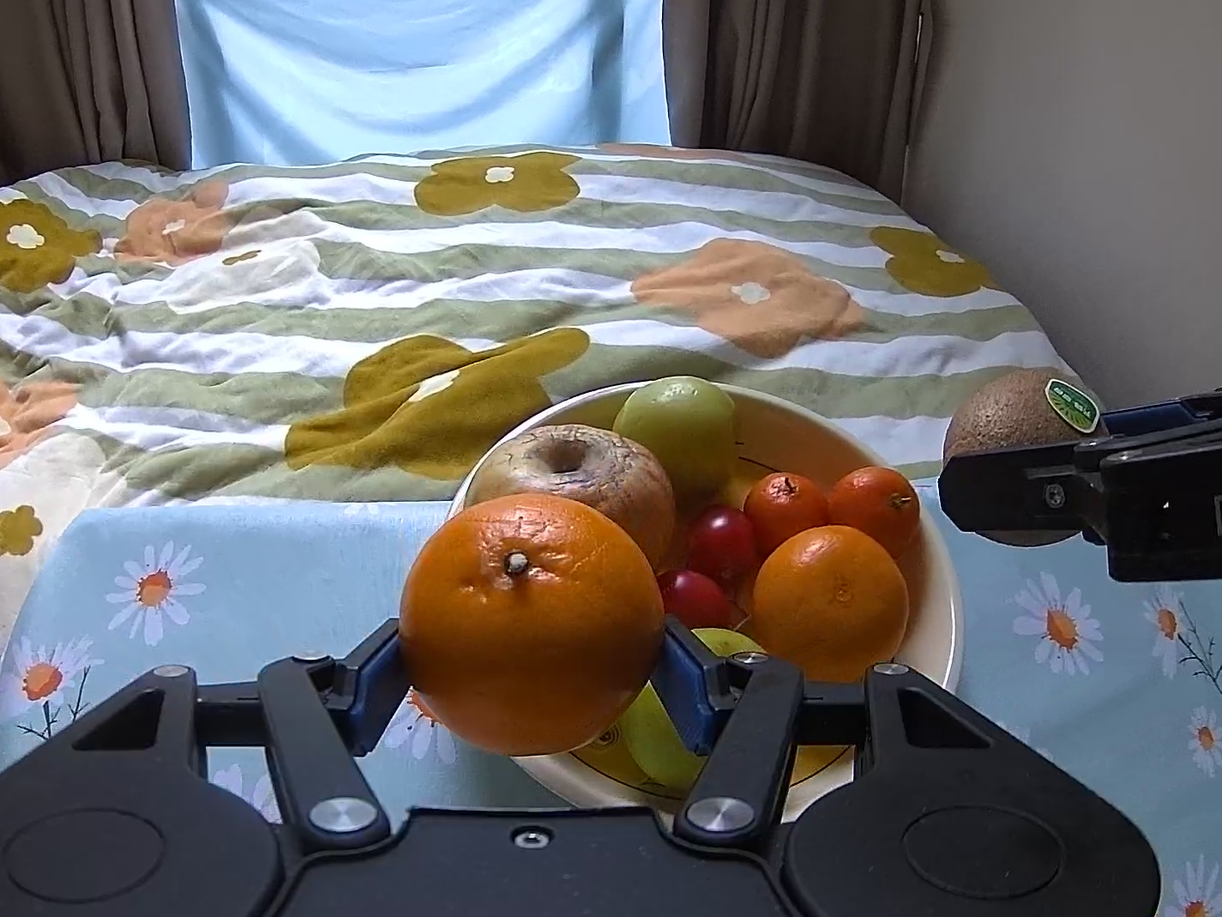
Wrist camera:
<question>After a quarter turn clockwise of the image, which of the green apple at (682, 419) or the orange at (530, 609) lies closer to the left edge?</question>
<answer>the orange</answer>
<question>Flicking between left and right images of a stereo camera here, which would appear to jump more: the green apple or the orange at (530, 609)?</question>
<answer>the orange</answer>
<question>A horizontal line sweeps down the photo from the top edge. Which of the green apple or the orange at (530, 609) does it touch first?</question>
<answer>the green apple</answer>
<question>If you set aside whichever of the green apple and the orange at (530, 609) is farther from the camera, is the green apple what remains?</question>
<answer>no</answer>
